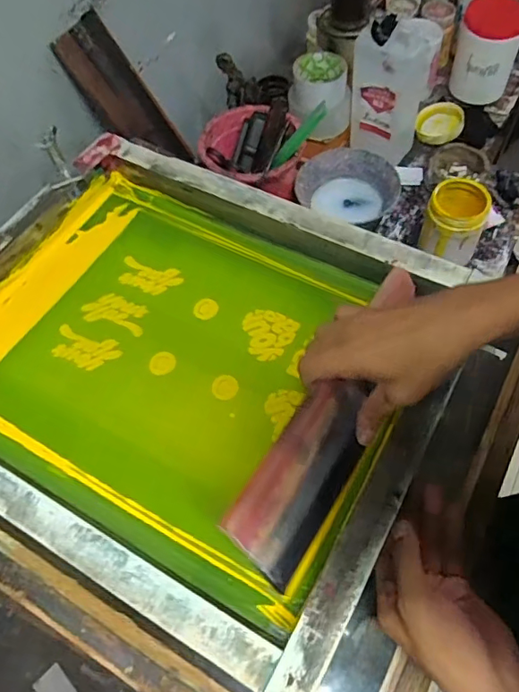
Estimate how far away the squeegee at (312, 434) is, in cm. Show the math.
Edges: (413, 282), (250, 561)
True span ~ 26.5 cm
Apparent span = sqrt((413 - 250)**2 + (561 - 282)**2) = 323 px
Focal length ~ 520 px
Distance = focal length * true span / apparent span = 520 * 26.5 / 323 = 42.7 cm
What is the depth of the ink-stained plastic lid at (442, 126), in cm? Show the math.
Edges: (415, 123), (464, 123)
True span ~ 8.7 cm
Apparent span = 464 - 415 = 49 px
Distance = focal length * true span / apparent span = 520 * 8.7 / 49 = 92.3 cm
